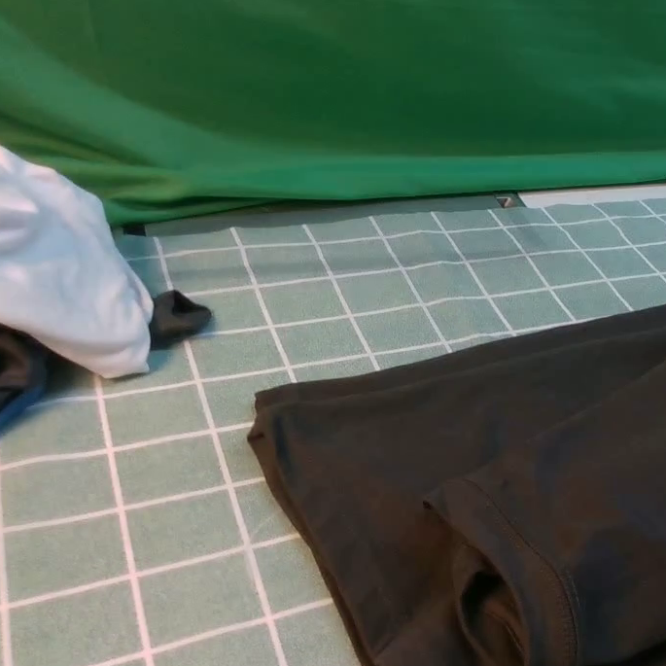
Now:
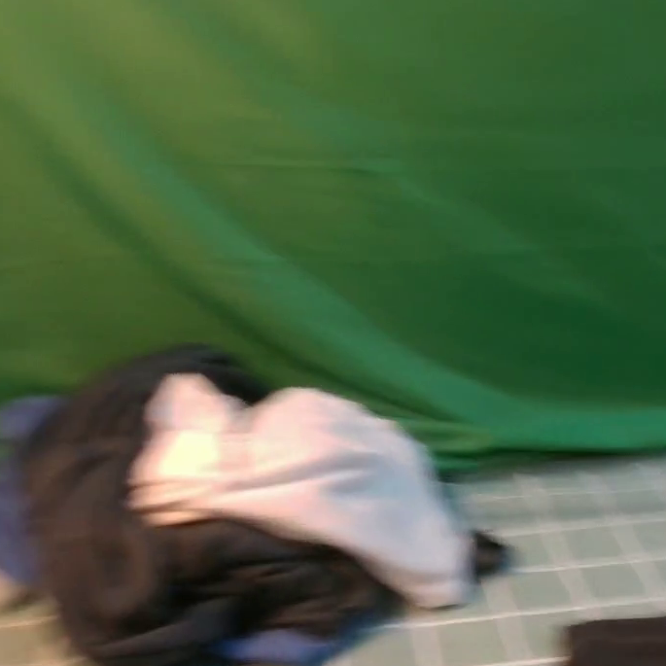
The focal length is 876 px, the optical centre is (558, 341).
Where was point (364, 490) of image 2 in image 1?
[16, 253]
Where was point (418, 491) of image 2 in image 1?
[92, 251]
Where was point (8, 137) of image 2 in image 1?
out of view
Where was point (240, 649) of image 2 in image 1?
out of view
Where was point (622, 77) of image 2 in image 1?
out of view
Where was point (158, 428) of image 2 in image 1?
out of view
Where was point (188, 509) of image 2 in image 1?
out of view
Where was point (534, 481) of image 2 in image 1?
[240, 234]
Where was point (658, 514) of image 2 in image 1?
[374, 269]
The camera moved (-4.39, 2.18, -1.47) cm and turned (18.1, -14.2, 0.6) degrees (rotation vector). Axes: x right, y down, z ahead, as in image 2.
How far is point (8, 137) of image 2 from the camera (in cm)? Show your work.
In image 1: out of view, so can't triangulate
Estimated depth ≈ 59.4 cm
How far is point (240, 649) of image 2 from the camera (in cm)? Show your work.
In image 1: out of view, so can't triangulate
Estimated depth ≈ 45.0 cm
